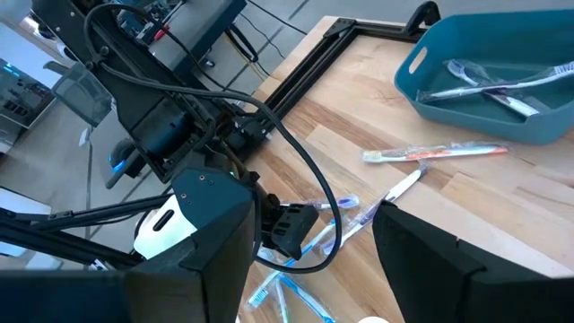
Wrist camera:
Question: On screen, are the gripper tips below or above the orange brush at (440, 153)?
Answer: Below

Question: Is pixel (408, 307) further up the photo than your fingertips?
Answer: No

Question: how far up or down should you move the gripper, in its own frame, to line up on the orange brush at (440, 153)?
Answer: 2.9 inches down

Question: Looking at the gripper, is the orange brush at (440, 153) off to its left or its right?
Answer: Right

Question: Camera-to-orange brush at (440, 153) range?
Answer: About 15.8 inches

